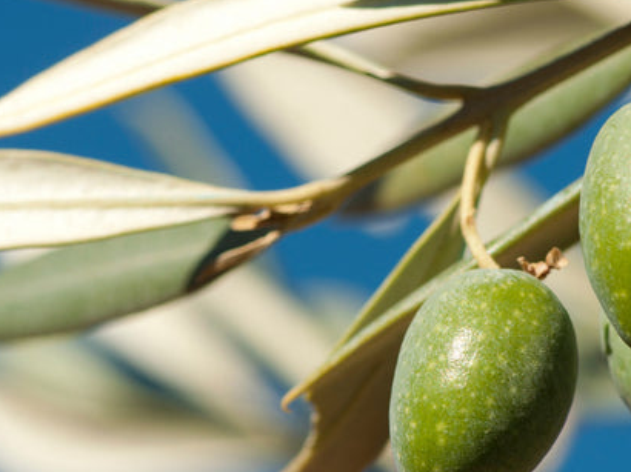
Before I go further, how long is the olive stem seen at (474, 185)? (Unit: centimeters) -> 1.3 cm.
